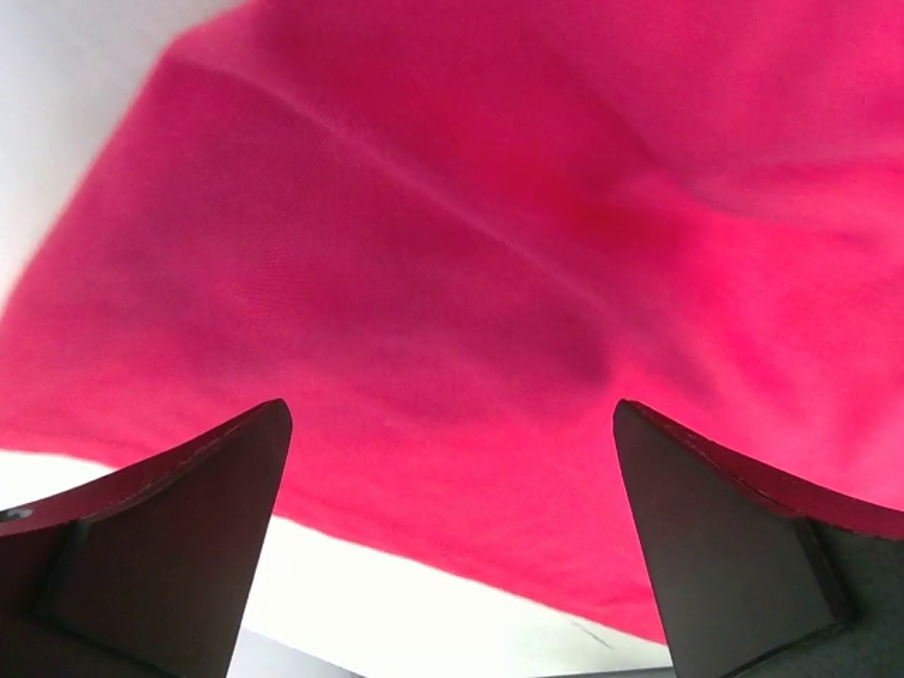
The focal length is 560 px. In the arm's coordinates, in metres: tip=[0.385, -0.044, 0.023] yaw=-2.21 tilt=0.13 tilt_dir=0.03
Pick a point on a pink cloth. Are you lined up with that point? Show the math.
Pink cloth: at (456, 225)
Going straight down, the gripper lands at: (453, 367)
Offset right in the picture ≈ 0.001 m
Offset up in the picture ≈ 0.046 m
Picture right, in the arm's axes = (cos(yaw), sin(yaw)) = (cos(-2.21), sin(-2.21)) = (-0.597, -0.803)
Picture up, in the arm's axes = (-sin(yaw), cos(yaw)) = (0.803, -0.597)
Move = offset right * picture right + offset up * picture up = 0.001 * (-0.597, -0.803) + 0.046 * (0.803, -0.597) = (0.036, -0.028) m
Goal = tip + move = (0.385, -0.044) + (0.036, -0.028) = (0.421, -0.072) m
Length of the move = sqrt(0.036^2 + (-0.028)^2) = 0.046 m
Lined up (within 0.02 m)? 0.046 >= 0.02, so no
